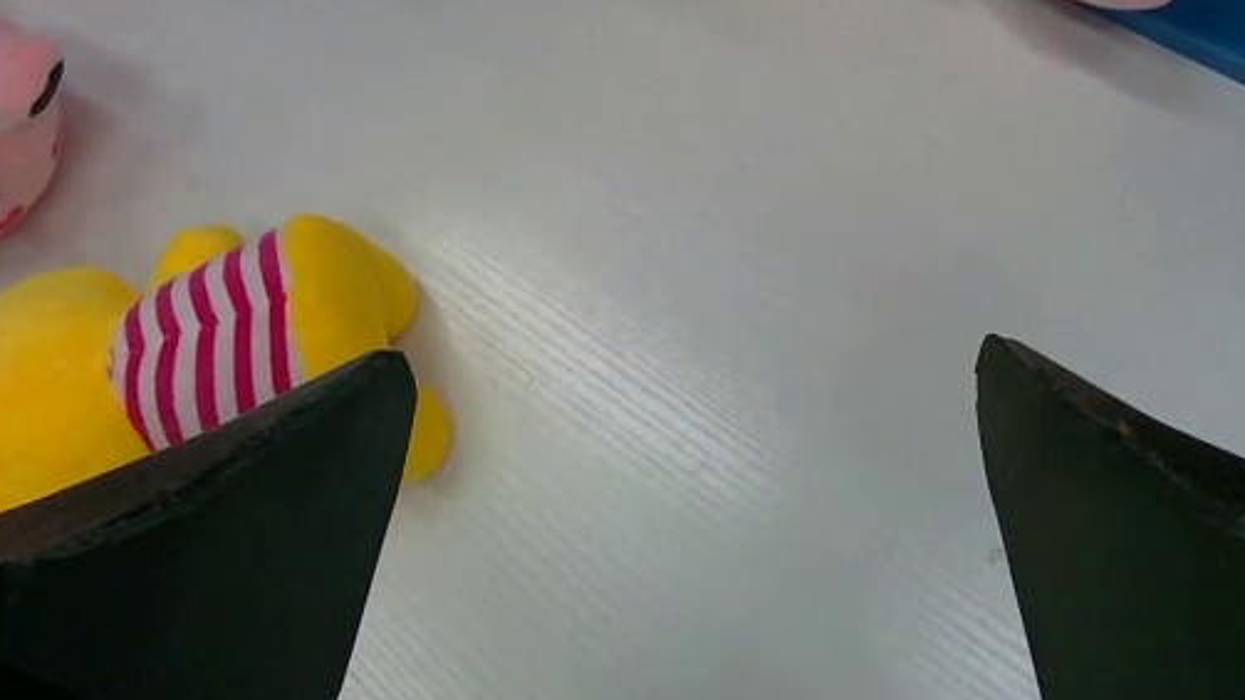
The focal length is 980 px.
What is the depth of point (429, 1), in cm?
46.0
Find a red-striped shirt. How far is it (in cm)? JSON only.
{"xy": [206, 350], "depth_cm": 30.6}
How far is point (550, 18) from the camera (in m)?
0.448
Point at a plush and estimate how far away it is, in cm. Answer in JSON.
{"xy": [80, 374], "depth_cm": 30.8}
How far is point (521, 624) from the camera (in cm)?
33.8
